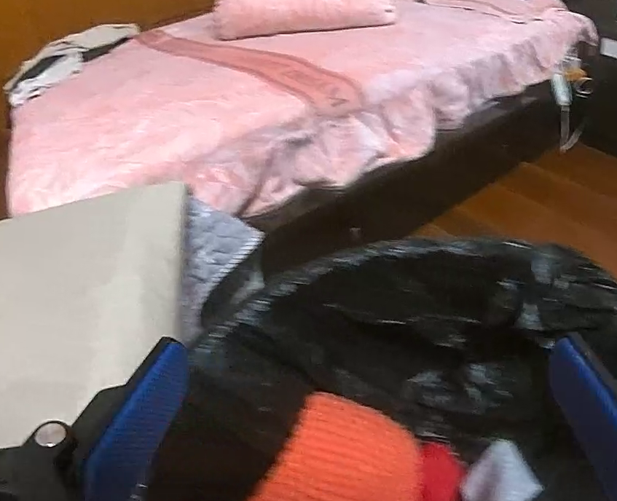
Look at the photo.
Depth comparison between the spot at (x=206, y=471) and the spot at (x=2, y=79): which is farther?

the spot at (x=2, y=79)

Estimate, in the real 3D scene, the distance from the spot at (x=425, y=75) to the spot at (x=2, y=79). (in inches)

119.0 inches

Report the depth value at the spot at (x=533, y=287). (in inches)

10.9 inches

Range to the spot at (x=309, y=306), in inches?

13.1 inches

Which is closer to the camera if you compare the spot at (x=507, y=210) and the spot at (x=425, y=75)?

the spot at (x=425, y=75)

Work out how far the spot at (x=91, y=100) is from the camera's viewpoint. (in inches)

41.8 inches

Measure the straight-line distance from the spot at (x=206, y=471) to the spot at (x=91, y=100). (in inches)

43.2 inches

